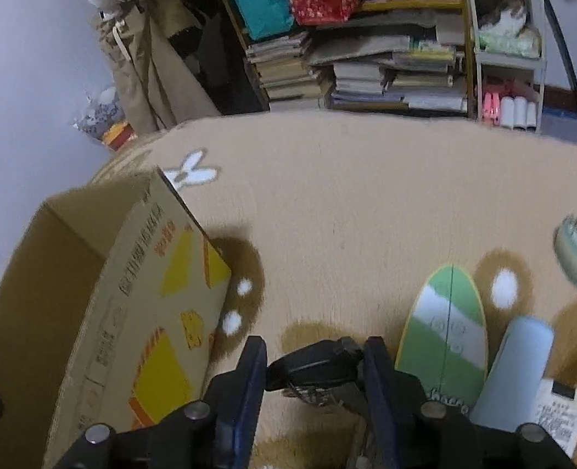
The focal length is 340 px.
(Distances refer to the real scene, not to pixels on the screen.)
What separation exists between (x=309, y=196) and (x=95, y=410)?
0.234 metres

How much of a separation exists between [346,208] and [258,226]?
3.00 inches

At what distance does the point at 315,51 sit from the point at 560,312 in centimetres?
100.4

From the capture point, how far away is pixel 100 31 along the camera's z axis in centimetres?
87.4

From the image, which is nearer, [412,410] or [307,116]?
[412,410]

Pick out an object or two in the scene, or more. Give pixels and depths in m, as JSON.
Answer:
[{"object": "white cart", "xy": [508, 32], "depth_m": 0.618}, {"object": "box", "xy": [140, 334], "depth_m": 0.161}, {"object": "light blue case", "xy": [516, 367], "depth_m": 0.135}]

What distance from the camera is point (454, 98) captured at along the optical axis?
851mm

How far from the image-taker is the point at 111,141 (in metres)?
1.103

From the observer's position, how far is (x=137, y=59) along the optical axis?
0.925 m

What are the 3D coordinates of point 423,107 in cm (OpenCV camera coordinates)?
(39.6, -38.6, 90.8)

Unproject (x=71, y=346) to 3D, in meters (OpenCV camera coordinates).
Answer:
(-0.197, 0.095, 0.246)

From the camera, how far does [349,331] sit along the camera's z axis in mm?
204

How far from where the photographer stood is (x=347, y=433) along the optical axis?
0.165 meters

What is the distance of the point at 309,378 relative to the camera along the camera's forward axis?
0.115 metres

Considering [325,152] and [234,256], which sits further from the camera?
[325,152]

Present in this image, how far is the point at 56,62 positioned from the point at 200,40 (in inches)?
22.48

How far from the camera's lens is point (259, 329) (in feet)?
0.737
